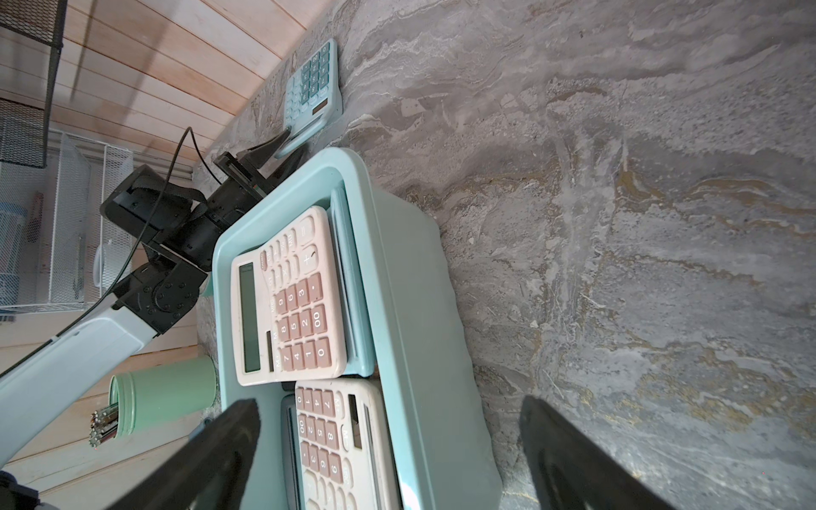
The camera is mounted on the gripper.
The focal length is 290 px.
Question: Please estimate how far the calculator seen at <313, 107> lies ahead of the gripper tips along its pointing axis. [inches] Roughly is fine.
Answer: 15 inches.

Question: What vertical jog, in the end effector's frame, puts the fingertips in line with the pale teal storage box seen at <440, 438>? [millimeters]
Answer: Down: 84 millimeters.

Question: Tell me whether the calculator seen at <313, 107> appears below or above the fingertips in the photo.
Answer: Above.

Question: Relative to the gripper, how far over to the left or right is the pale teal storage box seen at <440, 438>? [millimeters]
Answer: Right: 29 millimeters.

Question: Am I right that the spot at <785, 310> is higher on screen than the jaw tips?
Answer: Yes.

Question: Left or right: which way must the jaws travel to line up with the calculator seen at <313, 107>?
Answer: Left.

